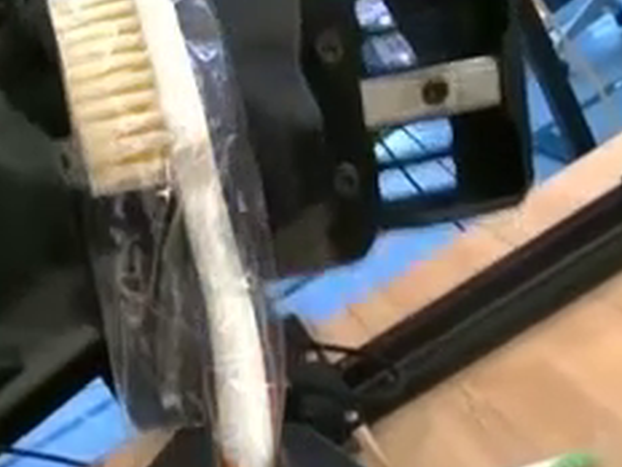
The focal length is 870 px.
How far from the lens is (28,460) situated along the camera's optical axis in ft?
2.655

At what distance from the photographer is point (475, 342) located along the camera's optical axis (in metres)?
0.632

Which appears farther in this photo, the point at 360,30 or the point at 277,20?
the point at 360,30

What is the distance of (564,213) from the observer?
2.400ft

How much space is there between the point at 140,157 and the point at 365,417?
52.7 centimetres

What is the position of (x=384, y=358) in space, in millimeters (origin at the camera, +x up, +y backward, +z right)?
(-94, -664, 53)

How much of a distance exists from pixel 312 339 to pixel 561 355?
21.1 cm

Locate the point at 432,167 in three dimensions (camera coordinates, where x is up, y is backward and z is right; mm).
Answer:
(15, -206, 27)

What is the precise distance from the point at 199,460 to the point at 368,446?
0.524 meters

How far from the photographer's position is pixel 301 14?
0.163 metres

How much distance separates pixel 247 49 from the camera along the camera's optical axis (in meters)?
0.154

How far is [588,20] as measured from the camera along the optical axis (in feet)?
11.636

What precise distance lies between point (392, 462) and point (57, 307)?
17.99 inches

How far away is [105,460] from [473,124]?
65.4 cm

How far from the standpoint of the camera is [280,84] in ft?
0.501

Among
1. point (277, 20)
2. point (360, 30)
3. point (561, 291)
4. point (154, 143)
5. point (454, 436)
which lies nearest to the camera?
point (154, 143)

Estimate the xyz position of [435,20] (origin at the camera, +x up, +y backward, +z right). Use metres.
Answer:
(0.045, -0.195, 0.025)

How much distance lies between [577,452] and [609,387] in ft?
0.184

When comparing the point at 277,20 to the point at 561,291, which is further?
the point at 561,291

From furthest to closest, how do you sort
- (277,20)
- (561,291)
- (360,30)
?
(561,291) → (360,30) → (277,20)

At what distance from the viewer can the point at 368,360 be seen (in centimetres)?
66.6

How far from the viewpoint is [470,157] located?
208 mm
